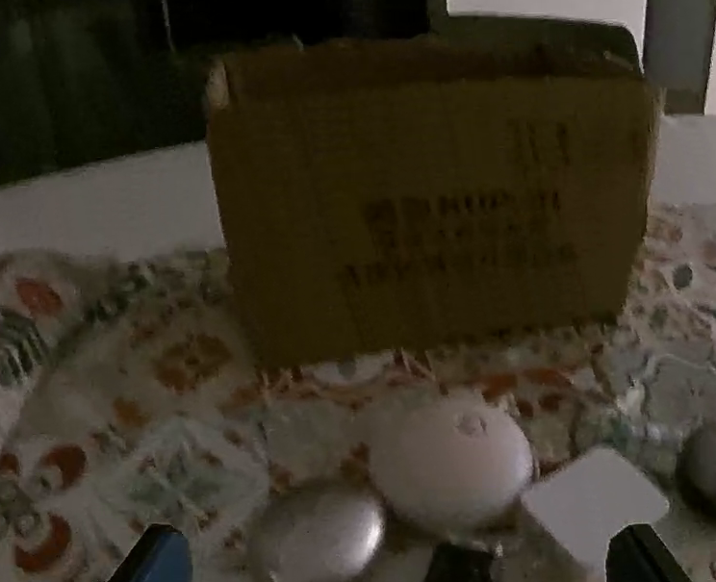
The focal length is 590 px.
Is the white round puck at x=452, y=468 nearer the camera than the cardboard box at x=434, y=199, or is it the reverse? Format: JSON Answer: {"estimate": "white round puck"}
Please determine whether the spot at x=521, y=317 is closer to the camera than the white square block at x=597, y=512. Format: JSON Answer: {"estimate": false}
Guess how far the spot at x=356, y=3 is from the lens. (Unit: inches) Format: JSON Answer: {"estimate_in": 60.5}
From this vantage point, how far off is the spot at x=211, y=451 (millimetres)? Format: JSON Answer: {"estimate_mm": 280}
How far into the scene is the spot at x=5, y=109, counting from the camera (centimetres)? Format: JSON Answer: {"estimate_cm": 145.4}
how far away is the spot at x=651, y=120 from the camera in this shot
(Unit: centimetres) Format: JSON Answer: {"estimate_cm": 27.0}
